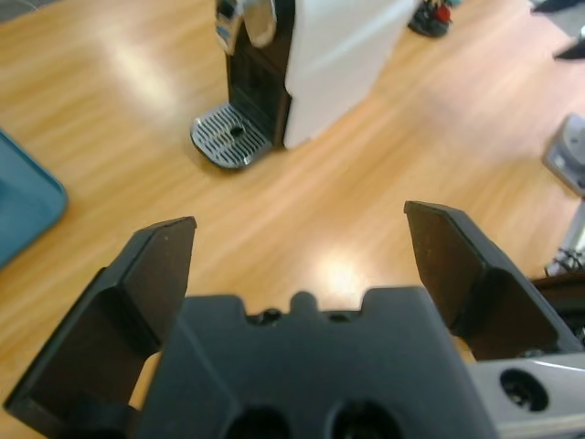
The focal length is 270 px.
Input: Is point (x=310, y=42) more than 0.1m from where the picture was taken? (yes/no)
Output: Yes.
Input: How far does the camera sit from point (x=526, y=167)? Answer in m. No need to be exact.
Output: 0.45m.
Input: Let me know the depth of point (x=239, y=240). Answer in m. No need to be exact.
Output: 0.32m.
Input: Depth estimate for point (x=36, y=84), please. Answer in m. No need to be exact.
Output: 0.34m.
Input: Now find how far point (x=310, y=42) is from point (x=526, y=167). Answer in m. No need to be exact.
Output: 0.44m.
